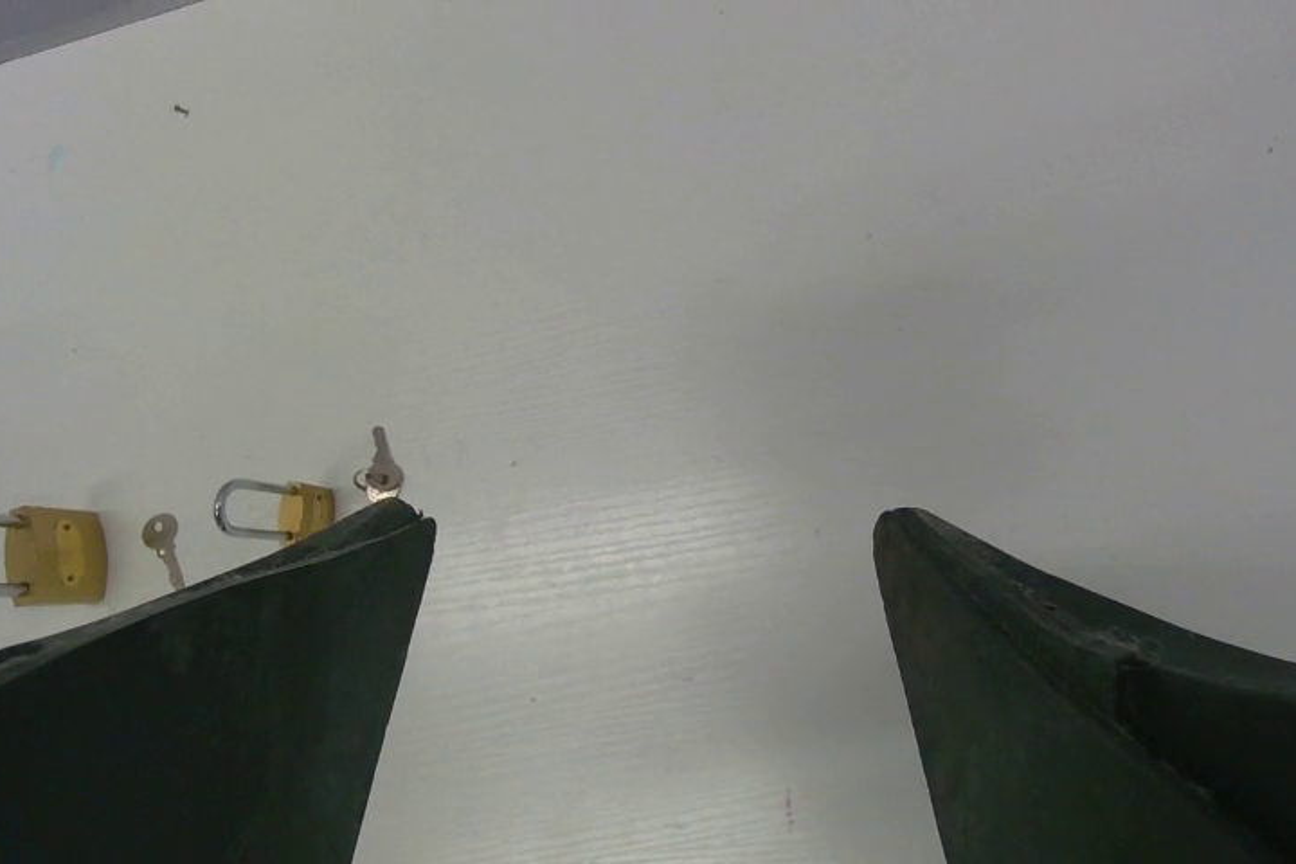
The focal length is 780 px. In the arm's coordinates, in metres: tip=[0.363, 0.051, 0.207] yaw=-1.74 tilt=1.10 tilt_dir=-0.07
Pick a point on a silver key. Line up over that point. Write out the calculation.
Silver key: pixel (161, 526)
Where the gripper would land: (739, 566)
Gap right in the image ~ -0.298 m
Gap up in the image ~ 0.020 m
Image right, in the arm's axes = (cos(yaw), sin(yaw)) = (cos(-1.74), sin(-1.74)) = (-0.168, -0.986)
Image up, in the arm's axes = (-sin(yaw), cos(yaw)) = (0.986, -0.168)
Move = gap right * image right + gap up * image up = -0.298 * (-0.168, -0.986) + 0.020 * (0.986, -0.168) = (0.070, 0.290) m
Target = tip + move = (0.363, 0.051) + (0.070, 0.290) = (0.433, 0.341) m
Distance to move = sqrt(0.070**2 + 0.290**2) = 0.298 m
Lined up before moving (within 0.02 m)? 0.298 >= 0.02, so no
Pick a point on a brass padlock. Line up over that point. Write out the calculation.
Brass padlock: pixel (54, 539)
Where the gripper would land: (739, 566)
Gap right in the image ~ -0.331 m
Gap up in the image ~ 0.011 m
Image right, in the arm's axes = (cos(yaw), sin(yaw)) = (cos(-1.74), sin(-1.74)) = (-0.168, -0.986)
Image up, in the arm's axes = (-sin(yaw), cos(yaw)) = (0.986, -0.168)
Move = gap right * image right + gap up * image up = -0.331 * (-0.168, -0.986) + 0.011 * (0.986, -0.168) = (0.066, 0.325) m
Target = tip + move = (0.363, 0.051) + (0.066, 0.325) = (0.429, 0.376) m
Distance to move = sqrt(0.066**2 + 0.325**2) = 0.332 m
Lined up before moving (within 0.02 m)? 0.332 >= 0.02, so no
